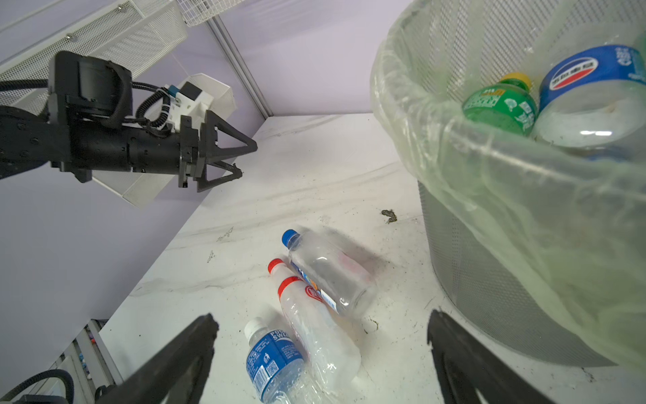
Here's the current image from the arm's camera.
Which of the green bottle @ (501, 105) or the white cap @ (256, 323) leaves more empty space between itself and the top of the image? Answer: the white cap
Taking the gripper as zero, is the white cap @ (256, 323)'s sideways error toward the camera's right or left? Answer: left
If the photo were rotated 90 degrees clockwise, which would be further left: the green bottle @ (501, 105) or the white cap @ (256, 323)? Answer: the white cap
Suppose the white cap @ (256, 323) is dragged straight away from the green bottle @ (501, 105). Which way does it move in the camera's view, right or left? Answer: left
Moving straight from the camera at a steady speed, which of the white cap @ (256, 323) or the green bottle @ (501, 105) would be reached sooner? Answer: the green bottle
